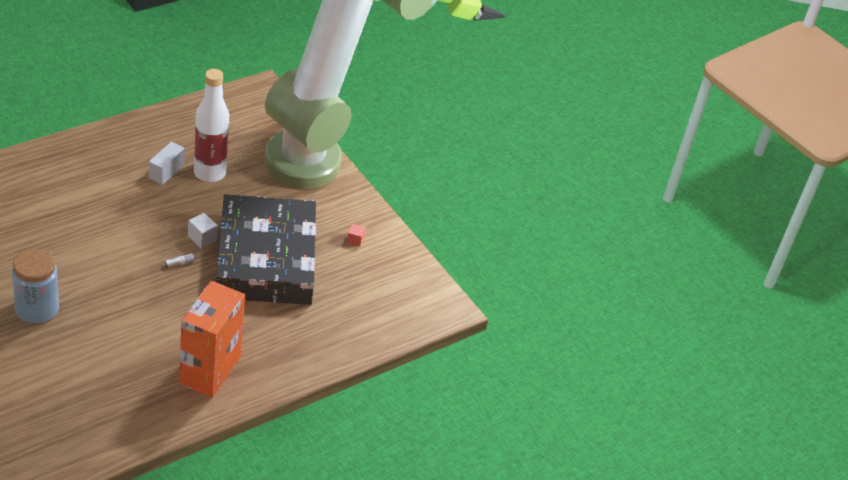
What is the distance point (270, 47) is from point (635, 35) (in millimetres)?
1148

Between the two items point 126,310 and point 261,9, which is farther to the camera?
point 261,9

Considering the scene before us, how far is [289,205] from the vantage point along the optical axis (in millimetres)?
2661

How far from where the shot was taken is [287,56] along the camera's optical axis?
14.140 feet

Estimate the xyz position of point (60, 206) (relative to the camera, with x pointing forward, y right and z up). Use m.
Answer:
(2.657, -0.652, 0.060)

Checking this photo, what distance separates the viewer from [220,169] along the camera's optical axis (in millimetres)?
2745

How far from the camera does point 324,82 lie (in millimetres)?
2655

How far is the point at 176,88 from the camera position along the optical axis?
4.141 metres

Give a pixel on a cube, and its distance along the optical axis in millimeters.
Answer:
(356,235), 2671 millimeters

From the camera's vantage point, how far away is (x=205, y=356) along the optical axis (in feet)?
7.655

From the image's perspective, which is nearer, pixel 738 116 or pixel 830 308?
pixel 830 308

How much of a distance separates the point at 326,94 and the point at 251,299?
402mm

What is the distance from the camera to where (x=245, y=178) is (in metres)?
2.775

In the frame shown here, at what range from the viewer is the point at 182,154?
9.031 ft

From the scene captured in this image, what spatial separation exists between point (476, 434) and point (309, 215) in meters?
0.963

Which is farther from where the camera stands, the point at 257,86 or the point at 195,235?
the point at 257,86

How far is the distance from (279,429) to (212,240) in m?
0.829

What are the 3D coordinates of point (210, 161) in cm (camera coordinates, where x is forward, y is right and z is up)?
(272.0, -39.2, 14.4)
